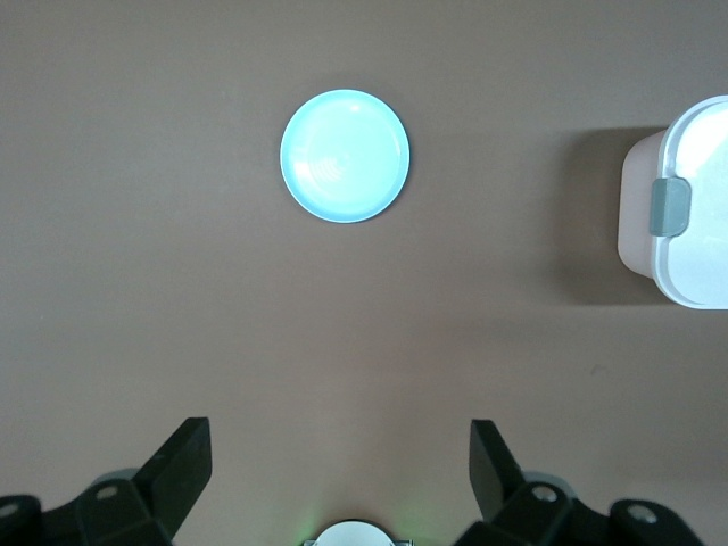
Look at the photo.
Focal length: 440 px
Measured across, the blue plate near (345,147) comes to 0.18 m.
